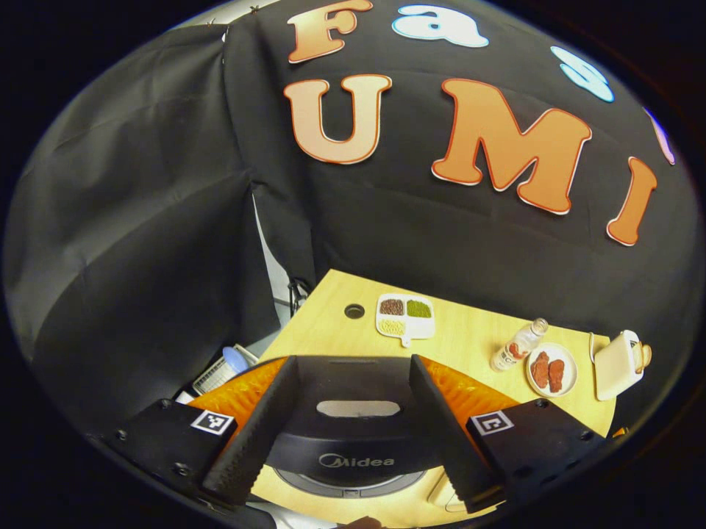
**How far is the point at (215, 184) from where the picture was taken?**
686 mm or so.

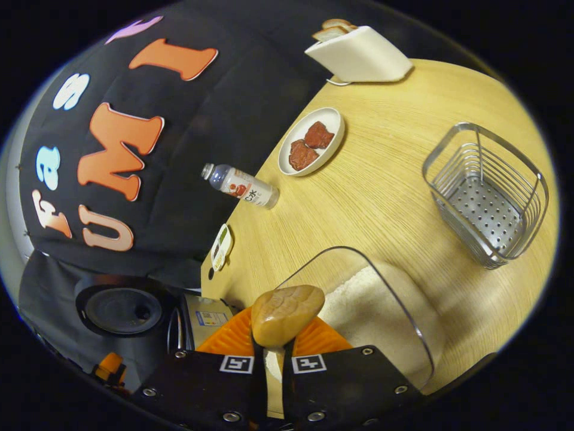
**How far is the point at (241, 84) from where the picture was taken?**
488 mm or so.

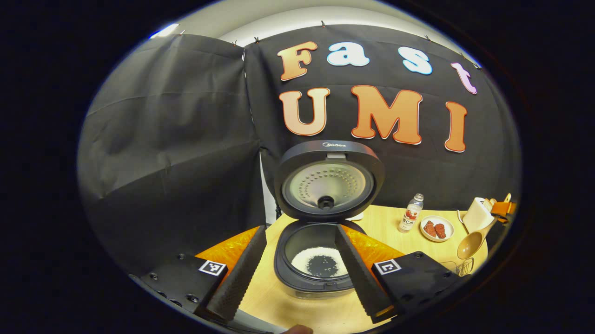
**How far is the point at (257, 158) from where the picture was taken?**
1142 mm or so.

